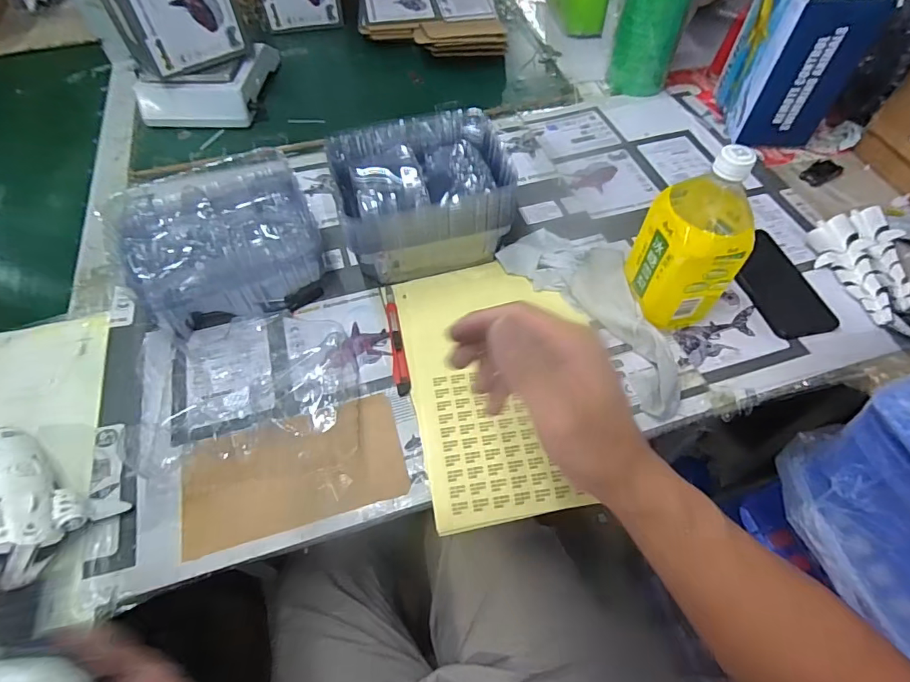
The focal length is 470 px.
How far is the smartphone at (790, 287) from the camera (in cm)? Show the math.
Opposite edges: (755, 231), (834, 330)
Actual size parallel to the image plane: about 15.6 cm
Size in pixels = sqrt((834 - 755)^2 + (330 - 231)^2) = 127 px
Distance = focal length * actual size / size in pixels = 470 * 15.6 / 127 = 57.7 cm
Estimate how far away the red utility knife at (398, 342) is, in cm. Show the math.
Opposite edges: (385, 288), (405, 395)
Actual size parallel to the image plane: about 12.6 cm
Size in pixels = sqrt((405 - 385)^2 + (395 - 288)^2) = 109 px
Distance = focal length * actual size / size in pixels = 470 * 12.6 / 109 = 54.3 cm
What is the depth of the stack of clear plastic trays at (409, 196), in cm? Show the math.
Opposite edges: (339, 214), (517, 176)
Actual size parallel to the image plane: about 23.0 cm
Size in pixels = sqrt((517 - 339)^2 + (214 - 176)^2) = 182 px
Distance = focal length * actual size / size in pixels = 470 * 23.0 / 182 = 59.4 cm
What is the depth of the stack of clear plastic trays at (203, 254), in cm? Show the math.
Opposite edges: (122, 274), (313, 214)
Actual size parallel to the image plane: about 24.0 cm
Size in pixels = sqrt((313 - 122)^2 + (274 - 214)^2) = 200 px
Distance = focal length * actual size / size in pixels = 470 * 24.0 / 200 = 56.4 cm
